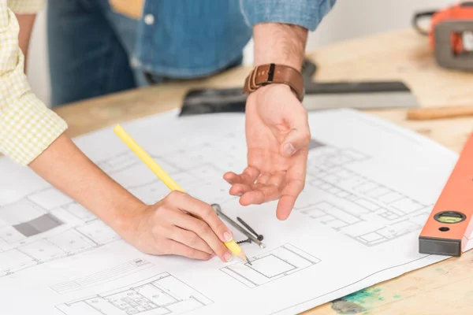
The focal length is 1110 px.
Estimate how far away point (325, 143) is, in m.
1.30
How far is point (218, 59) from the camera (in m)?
1.53
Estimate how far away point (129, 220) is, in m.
1.09
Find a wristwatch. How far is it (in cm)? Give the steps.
Pixel: (274, 78)
Opposite edges: (247, 76), (303, 80)
Apparent span = √((303 − 247)² + (80 − 76)²) = 56 px
True span ≈ 6.1 cm
Depth = focal length × true span / apparent span = 1110 × 6.1 / 56 = 120.9 cm
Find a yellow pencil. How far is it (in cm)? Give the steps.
Pixel: (167, 179)
Opposite edges: (115, 126), (249, 263)
Apparent span = √((249 − 115)² + (263 − 126)²) = 192 px
True span ≈ 19.3 cm
Depth = focal length × true span / apparent span = 1110 × 19.3 / 192 = 111.6 cm
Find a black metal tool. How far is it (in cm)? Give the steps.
Pixel: (311, 97)
Opposite edges: (184, 99), (411, 92)
Apparent span = √((411 − 184)² + (99 − 92)²) = 227 px
True span ≈ 29.1 cm
Depth = focal length × true span / apparent span = 1110 × 29.1 / 227 = 142.3 cm
